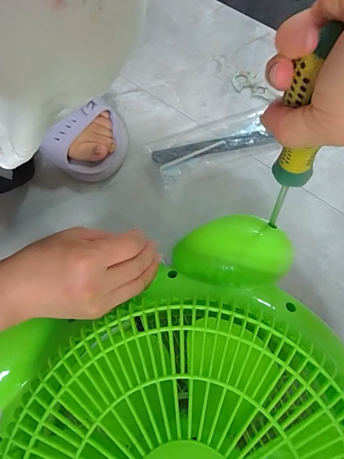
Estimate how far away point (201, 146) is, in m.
0.43
